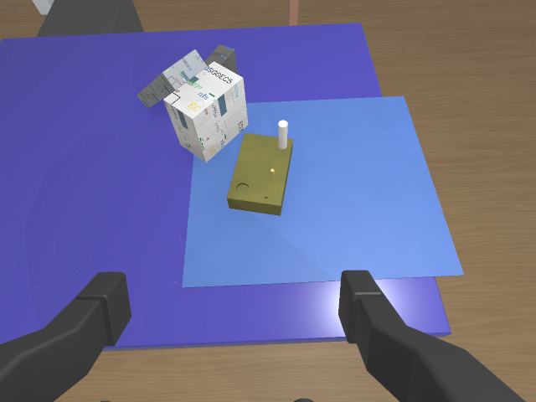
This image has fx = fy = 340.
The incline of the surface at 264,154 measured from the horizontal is 0°.
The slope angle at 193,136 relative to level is 90°.
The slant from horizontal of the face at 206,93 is 0°.
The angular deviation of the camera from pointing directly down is 30°.
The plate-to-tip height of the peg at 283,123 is 0.05 meters.
